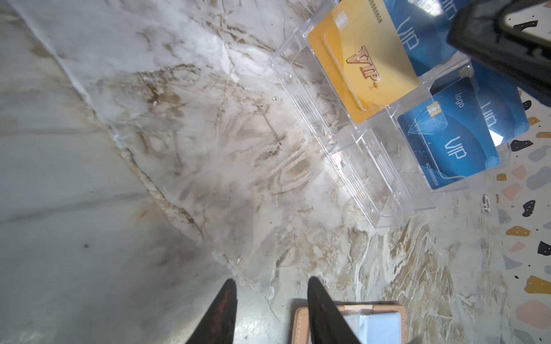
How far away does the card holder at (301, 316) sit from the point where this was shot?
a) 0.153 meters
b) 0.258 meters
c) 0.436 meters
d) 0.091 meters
a

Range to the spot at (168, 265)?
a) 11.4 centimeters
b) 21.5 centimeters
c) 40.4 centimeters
a

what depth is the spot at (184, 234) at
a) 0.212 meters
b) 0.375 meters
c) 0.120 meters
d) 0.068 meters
c

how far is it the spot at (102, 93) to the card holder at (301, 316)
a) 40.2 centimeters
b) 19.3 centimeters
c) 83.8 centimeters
b

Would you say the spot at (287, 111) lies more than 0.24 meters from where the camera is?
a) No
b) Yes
a

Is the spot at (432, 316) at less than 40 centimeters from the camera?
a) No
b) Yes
b

